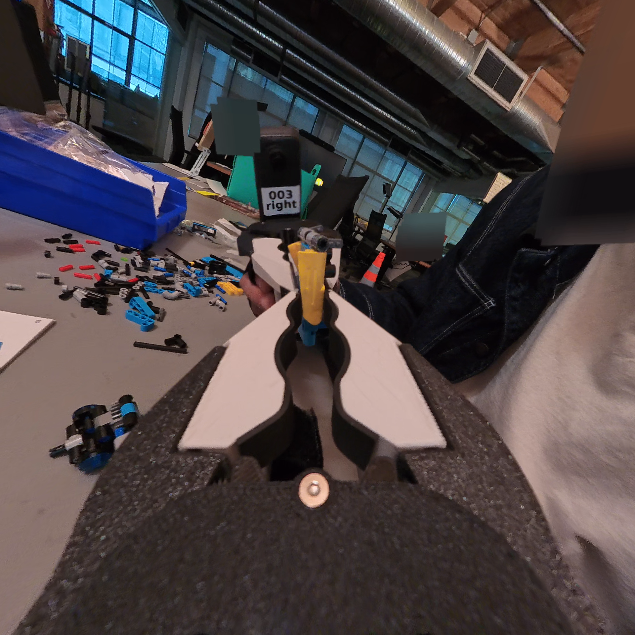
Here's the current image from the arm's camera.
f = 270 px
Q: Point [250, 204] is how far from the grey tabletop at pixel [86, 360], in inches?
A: 49
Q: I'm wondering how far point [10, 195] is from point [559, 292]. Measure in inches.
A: 28
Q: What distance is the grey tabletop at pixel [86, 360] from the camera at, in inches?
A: 9
